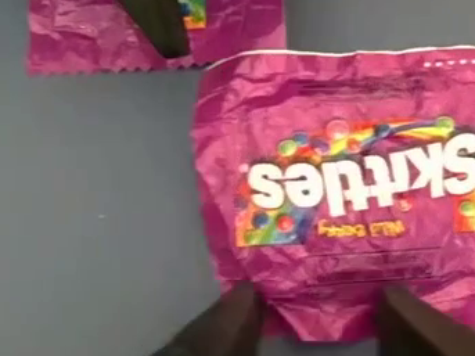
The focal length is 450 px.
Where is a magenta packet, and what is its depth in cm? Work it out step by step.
Location: (360, 175)
Opposite edges: (356, 53), (371, 334)
Size in pixels = √((371 − 356)² + (334 − 53)²) = 281 px
Physical size ≈ 6.6 cm
Distance = focal length × physical size ÷ size in pixels = 450 × 6.6 ÷ 281 = 10.6 cm
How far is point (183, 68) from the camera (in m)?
0.115
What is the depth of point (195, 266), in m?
0.108
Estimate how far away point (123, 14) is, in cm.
11.6
